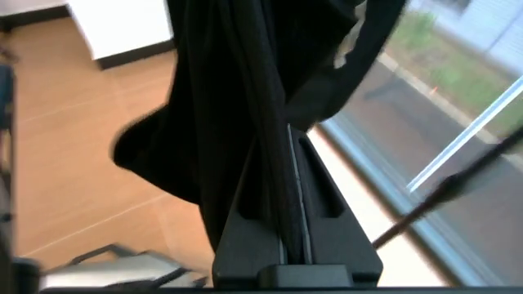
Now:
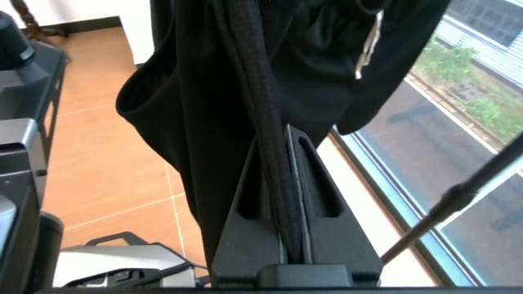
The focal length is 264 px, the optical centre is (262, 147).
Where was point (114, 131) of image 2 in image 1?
[82, 135]
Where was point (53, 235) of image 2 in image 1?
[31, 281]
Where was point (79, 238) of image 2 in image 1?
[59, 256]
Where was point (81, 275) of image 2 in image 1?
out of view
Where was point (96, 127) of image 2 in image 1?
[60, 133]
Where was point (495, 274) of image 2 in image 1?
[469, 233]
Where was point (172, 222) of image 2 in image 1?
[158, 224]
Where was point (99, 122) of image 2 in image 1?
[62, 127]
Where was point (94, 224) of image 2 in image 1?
[74, 237]
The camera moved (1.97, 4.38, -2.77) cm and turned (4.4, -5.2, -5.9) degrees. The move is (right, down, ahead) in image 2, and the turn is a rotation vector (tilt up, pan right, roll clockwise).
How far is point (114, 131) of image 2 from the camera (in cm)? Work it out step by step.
Match in image 1: (82, 135)
Lens distortion: small
Corrected for the turn = (82, 135) rotated by (-4.4, 5.2, 5.9) degrees = (117, 139)
Shift in y = 139 - 131 = 8 px, too small to triangulate
Estimated depth ≈ 150.6 cm
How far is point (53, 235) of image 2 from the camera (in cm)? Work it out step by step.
Match in image 1: (31, 281)
Lens distortion: too large to triangulate
Estimated depth ≈ 41.0 cm
